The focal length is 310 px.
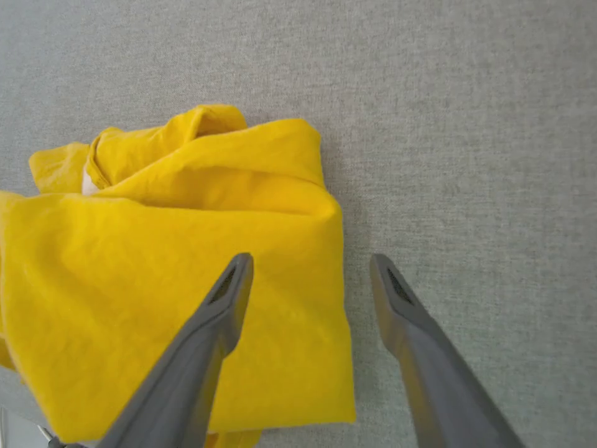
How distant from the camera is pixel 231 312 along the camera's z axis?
82 millimetres

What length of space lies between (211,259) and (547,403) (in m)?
0.141

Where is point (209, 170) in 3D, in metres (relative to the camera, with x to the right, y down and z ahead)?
(-0.037, -0.022, 0.128)

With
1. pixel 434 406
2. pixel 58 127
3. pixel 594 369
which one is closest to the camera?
pixel 434 406

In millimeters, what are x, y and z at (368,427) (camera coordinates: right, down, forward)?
(30, 88, 130)

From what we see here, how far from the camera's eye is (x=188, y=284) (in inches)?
4.57

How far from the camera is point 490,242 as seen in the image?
0.394 feet

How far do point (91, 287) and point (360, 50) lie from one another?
0.158 meters

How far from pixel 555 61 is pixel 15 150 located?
344 millimetres

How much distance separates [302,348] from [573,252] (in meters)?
0.111

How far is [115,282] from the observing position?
115mm

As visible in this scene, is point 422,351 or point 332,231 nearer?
point 422,351

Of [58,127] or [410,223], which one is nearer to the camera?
[410,223]

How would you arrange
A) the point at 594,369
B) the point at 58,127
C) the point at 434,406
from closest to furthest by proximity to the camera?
the point at 434,406 → the point at 594,369 → the point at 58,127

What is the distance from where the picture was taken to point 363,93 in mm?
146

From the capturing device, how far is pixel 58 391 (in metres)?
0.105

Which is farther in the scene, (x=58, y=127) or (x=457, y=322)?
(x=58, y=127)

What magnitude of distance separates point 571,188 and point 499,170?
0.027 metres

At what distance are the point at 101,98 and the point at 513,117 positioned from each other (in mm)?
243

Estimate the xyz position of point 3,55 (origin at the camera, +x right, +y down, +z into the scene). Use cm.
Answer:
(-27.7, -15.8, 28.2)

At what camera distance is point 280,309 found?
118mm

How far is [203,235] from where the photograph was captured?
119 millimetres

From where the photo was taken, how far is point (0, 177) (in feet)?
0.768
